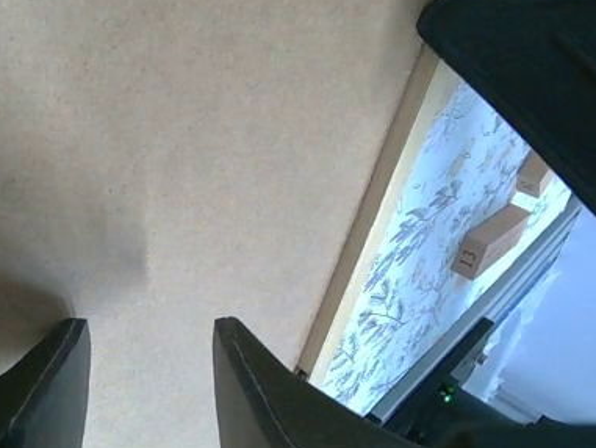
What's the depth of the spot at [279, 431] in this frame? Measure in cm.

Roughly 8.2 centimeters.

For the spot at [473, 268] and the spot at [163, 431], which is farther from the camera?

The spot at [473, 268] is farther.

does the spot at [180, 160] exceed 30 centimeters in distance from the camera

no

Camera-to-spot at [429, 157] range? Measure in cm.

Close to 30.1 centimeters.

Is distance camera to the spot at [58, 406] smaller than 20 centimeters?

yes

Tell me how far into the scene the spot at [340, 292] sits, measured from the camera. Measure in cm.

It's roughly 25.3 centimeters from the lens.

